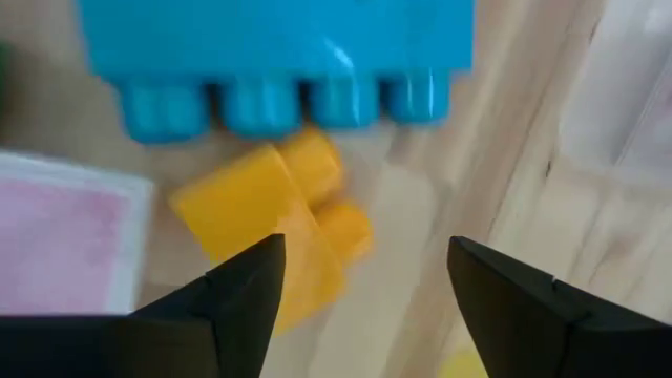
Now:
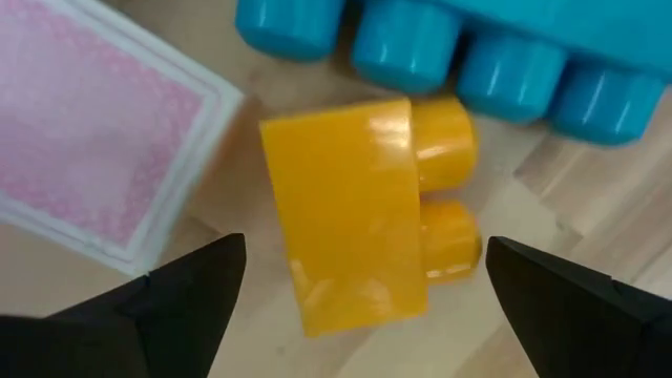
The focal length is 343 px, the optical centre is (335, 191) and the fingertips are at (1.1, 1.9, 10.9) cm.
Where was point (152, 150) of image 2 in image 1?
[95, 247]
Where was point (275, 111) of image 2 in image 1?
[182, 184]
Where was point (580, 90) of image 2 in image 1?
[397, 95]
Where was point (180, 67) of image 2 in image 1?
[93, 181]
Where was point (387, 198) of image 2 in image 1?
[290, 219]
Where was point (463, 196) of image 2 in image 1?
[352, 191]
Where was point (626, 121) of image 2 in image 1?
[434, 105]
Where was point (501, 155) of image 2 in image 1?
[369, 151]
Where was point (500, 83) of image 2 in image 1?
[338, 108]
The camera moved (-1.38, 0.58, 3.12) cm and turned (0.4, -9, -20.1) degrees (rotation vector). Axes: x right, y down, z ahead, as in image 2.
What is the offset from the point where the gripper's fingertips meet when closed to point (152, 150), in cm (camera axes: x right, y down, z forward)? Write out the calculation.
In image 1: (95, 247)
Lens distortion: small
Corrected for the turn = (95, 247) rotated by (-0.4, 9, 20.1) degrees = (163, 175)
Shift in y = 175 - 150 = 25 px
Pixels from centre = 175 - 191 = -16 px
Depth = (focal length * move down - pixels from centre * move ahead) / shift = (343 * 0.58 - (-16) * 3.12) / 25 = (198.94 - (-49.92)) / 25 = 248.86 / 25 = 10.0 cm
Right of the camera = (x - centre x) * depth / focal length = (152 - 335) * 10.0 / 343 = -5.3 cm
Down from the camera = (y - centre y) * depth / focal length = (150 - 191) * 10.0 / 343 = -1.2 cm
From the fingertips = (right, down, depth) - fingertips = (-5.3, -1.2, 10.0) - (1.1, 1.9, 10.9) = (-6.4, -3.1, -0.9) cm
Between the fingers? no
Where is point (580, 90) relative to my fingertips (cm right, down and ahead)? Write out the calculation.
In image 1: (397, 95)
Lens distortion: small
Corrected for the turn = (397, 95) rotated by (-0.4, 9, 20.1) degrees = (484, 131)
Shift in x = 484 - 580 = -96 px
Pixels from centre = 484 - 335 = 149 px
Depth = (focal length * move right - pixels from centre * move ahead) / shift = (343 * (-1.38) - 149 * 3.12) / (-96) = (-473.34 - 464.88) / (-96) = -938.22 / (-96) = 9.8 cm
Right of the camera = (x - centre x) * depth / focal length = (580 - 335) * 9.8 / 343 = 7.0 cm
Down from the camera = (y - centre y) * depth / focal length = (90 - 191) * 9.8 / 343 = -2.9 cm
From the fingertips = (right, down, depth) - fingertips = (7.0, -2.9, 9.8) - (1.1, 1.9, 10.9) = (5.9, -4.8, -1.1) cm
Between the fingers? no
